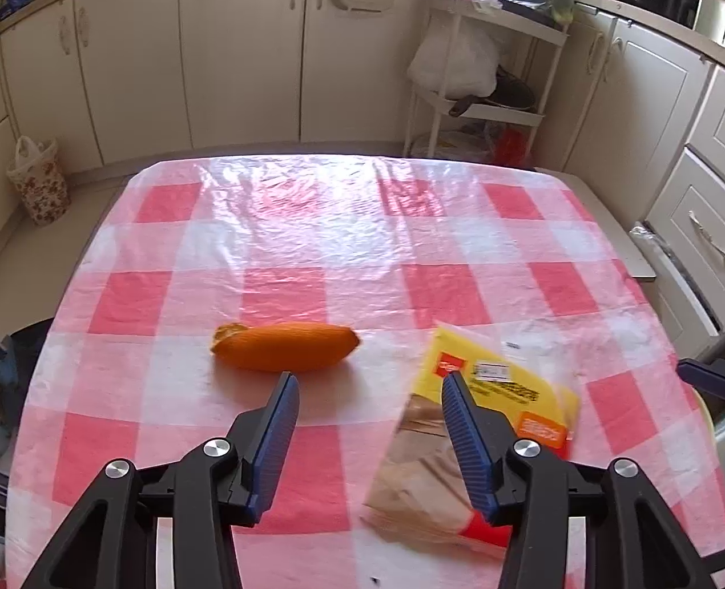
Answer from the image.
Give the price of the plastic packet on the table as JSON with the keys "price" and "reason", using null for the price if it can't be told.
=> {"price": null, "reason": "The photo doesn't show what the packet cost."}
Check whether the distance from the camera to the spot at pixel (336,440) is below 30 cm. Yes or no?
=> Yes
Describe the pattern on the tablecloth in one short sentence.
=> It has a checked pattern of red, pink and white squares.
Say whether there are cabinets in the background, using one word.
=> Yes
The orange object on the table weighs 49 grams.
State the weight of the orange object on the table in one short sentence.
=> The orange object weighs 49 grams.
